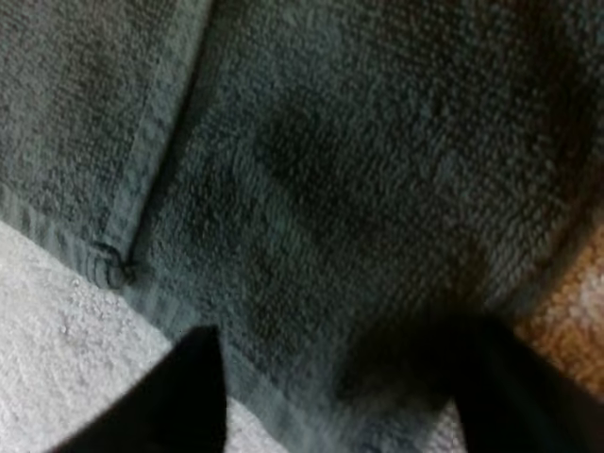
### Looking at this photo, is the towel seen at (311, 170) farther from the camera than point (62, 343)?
no

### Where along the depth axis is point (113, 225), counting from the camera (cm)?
14.6 cm

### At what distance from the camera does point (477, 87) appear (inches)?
4.0 in

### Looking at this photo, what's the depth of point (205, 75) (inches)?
5.0 in

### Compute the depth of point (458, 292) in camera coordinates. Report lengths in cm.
10.9 cm

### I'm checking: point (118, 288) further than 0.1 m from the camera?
yes

